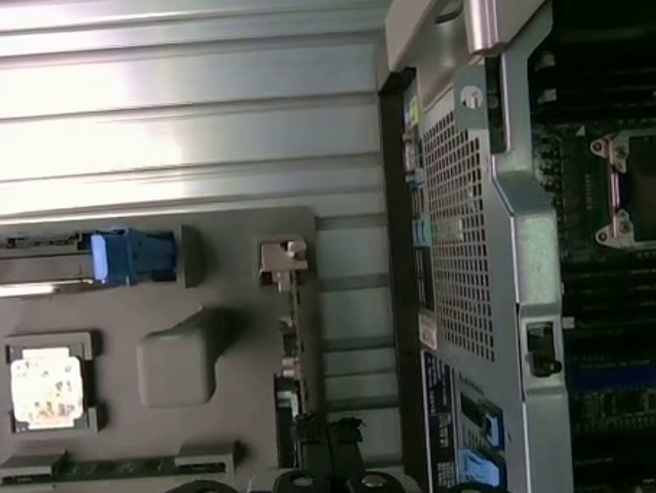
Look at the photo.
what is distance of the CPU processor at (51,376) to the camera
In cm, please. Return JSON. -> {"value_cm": 34.8}
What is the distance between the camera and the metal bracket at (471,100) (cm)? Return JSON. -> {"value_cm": 21.7}
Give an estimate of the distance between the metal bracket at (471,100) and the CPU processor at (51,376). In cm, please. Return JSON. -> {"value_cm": 28.6}
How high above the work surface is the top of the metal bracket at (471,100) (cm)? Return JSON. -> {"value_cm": 15.2}
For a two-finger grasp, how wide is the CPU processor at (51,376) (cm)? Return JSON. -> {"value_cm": 4.9}
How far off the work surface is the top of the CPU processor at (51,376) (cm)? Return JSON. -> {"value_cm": 2.1}
